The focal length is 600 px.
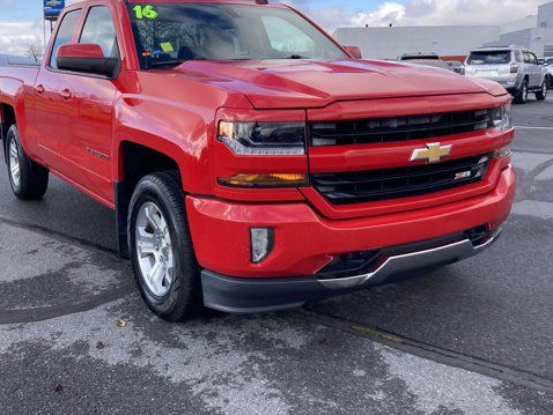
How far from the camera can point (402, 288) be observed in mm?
3945

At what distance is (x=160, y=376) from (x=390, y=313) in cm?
141

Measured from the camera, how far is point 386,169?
289cm

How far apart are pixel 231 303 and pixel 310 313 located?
87 cm

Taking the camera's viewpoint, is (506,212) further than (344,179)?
Yes

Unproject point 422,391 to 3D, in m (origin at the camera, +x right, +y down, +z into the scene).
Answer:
(0.65, 0.82, 2.77)

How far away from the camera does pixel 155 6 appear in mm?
4045

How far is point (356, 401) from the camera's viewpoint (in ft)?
8.84

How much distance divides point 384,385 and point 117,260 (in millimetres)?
2425

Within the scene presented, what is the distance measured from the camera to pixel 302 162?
266cm

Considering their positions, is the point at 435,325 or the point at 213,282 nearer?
the point at 213,282

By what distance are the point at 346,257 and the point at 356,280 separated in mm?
120

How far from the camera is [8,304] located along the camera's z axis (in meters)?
3.71

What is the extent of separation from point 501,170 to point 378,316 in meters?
1.09

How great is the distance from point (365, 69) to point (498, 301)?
1.64 metres

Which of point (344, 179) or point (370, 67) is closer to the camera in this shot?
point (344, 179)

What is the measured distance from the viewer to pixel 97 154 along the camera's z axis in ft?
13.1

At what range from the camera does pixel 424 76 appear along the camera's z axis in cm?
322

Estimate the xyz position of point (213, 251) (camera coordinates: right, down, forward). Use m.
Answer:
(-0.29, 0.20, 2.78)

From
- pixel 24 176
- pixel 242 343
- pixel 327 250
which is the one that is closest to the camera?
pixel 327 250

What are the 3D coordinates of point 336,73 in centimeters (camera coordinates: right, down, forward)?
(31, -71, 316)

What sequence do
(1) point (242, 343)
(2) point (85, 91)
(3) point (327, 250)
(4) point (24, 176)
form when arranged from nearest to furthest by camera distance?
(3) point (327, 250)
(1) point (242, 343)
(2) point (85, 91)
(4) point (24, 176)

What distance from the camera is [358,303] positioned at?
12.1 ft
